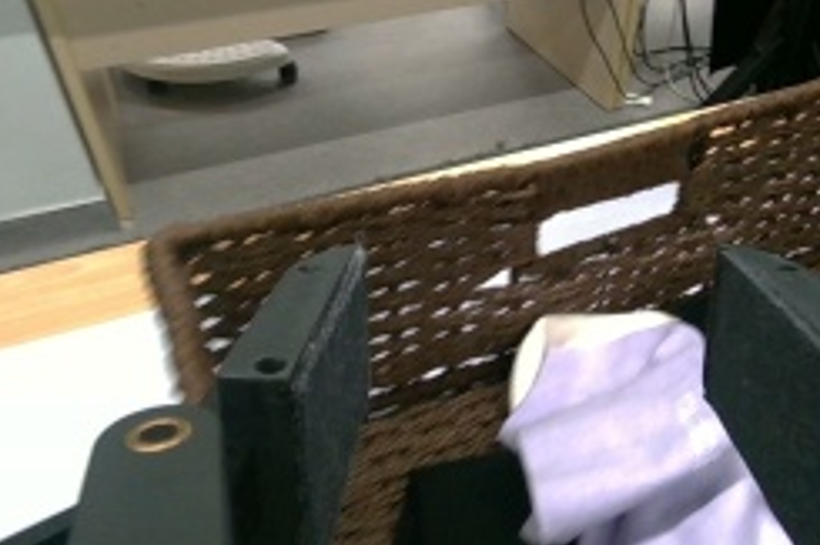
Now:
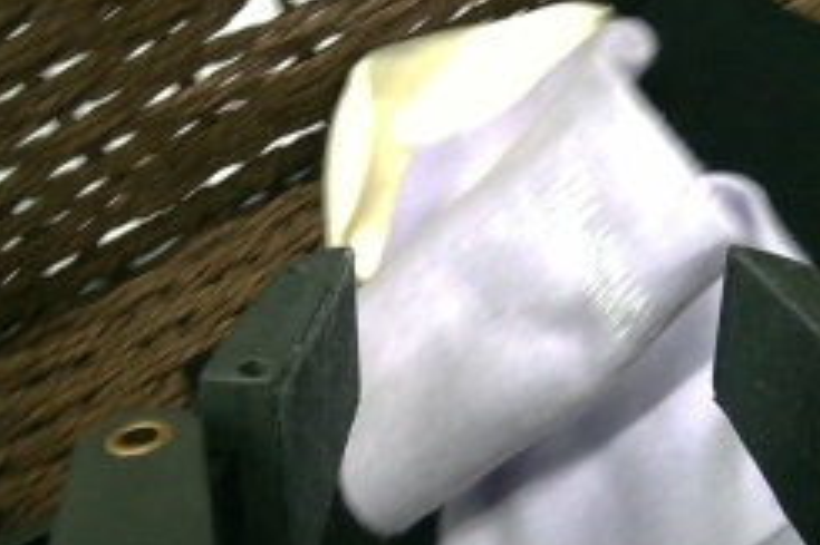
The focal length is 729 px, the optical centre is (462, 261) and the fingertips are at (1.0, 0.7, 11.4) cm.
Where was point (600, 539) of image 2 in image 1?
out of view
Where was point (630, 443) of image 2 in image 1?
[692, 523]
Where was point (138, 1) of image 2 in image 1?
[452, 262]
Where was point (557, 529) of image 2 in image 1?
out of view
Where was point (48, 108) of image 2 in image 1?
[392, 304]
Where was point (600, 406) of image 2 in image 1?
[676, 502]
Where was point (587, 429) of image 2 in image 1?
[668, 516]
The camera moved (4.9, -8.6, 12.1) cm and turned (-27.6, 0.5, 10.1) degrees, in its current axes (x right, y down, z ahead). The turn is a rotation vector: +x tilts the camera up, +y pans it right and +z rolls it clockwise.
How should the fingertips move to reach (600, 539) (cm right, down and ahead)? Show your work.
Match in image 1: out of view, so can't triangulate
Depth by eye ≈ 13.7 cm
Right of the camera = (x - centre x) × depth / focal length = (600 - 462) × 13.7 / 729 = 2.6 cm
Down from the camera = (y - centre y) × depth / focal length = (539 - 261) × 13.7 / 729 = 5.2 cm
Offset = (right, down, depth) - fingertips = (2.6, 5.2, 13.7) - (1.0, 0.7, 11.4) = (1.6, 4.5, 2.3) cm
Would the fingertips close on that exact spot? no
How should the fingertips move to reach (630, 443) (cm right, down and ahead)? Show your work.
Match in image 1: (692, 523)
Lens distortion: small
With the camera's turn undone = (692, 523) rotated by (27.6, -0.5, -10.1) degrees = (686, 120)
Parallax in y = 120 - 443 = -323 px
Pixels from centre = 120 - 261 = -141 px
Depth = (focal length × move down - pixels from centre × move ahead) / parallax = (729 × (-8.6) - (-141) × 12.1) / (-323) = (-6269.4 - (-1706.1)) / (-323) = -4563.3 / (-323) = 14.1 cm
Right of the camera = (x - centre x) × depth / focal length = (630 - 462) × 14.1 / 729 = 3.2 cm
Down from the camera = (y - centre y) × depth / focal length = (443 - 261) × 14.1 / 729 = 3.5 cm
Offset = (right, down, depth) - fingertips = (3.2, 3.5, 14.1) - (1.0, 0.7, 11.4) = (2.2, 2.8, 2.7) cm
Would the fingertips close on that exact spot? no
